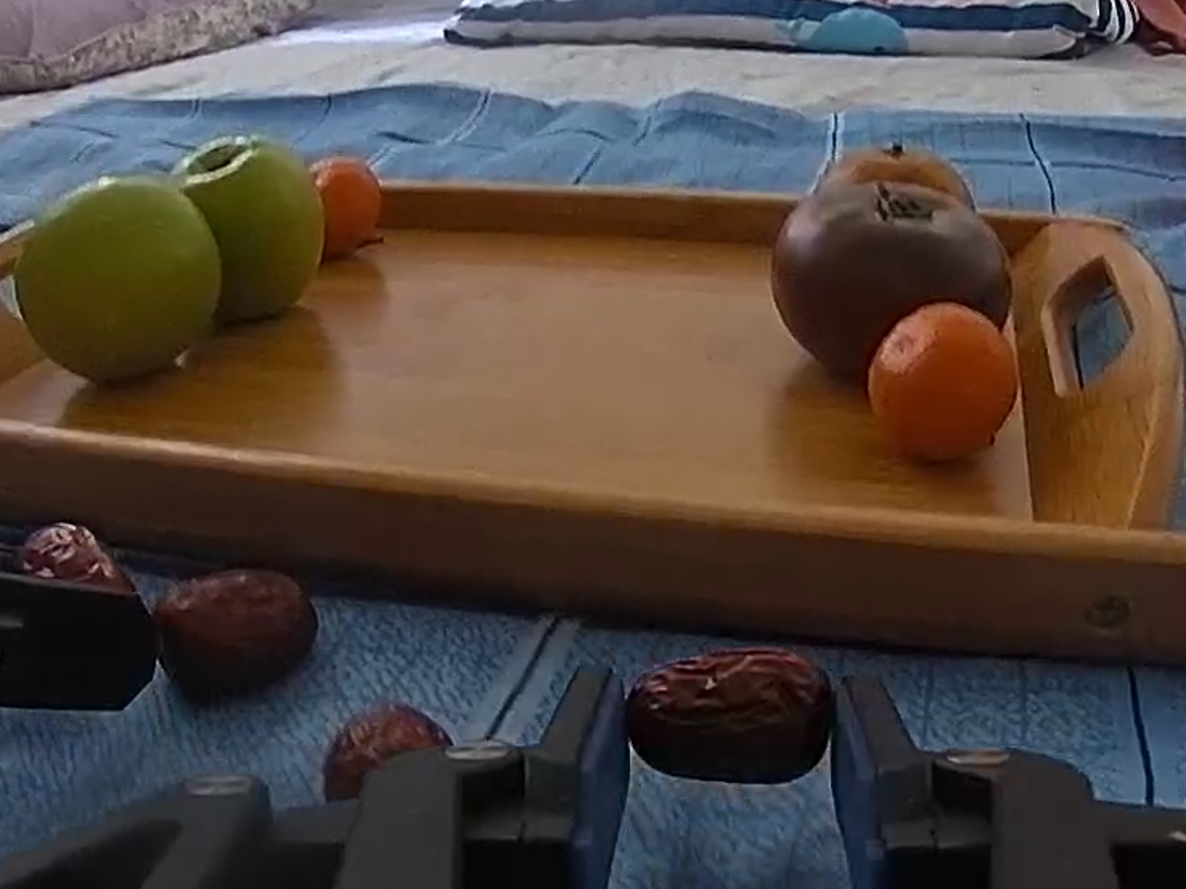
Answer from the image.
**Question:** Which side of the frame should the arm head for if it wants to avoid the small orange at 945,380: left or right?
**Answer:** Left

**Question:** Which way should the wrist shift in the image, left or right, to go from hovering above the green apple at 114,278 to hovering above the small orange at 945,380?
**Answer:** Right

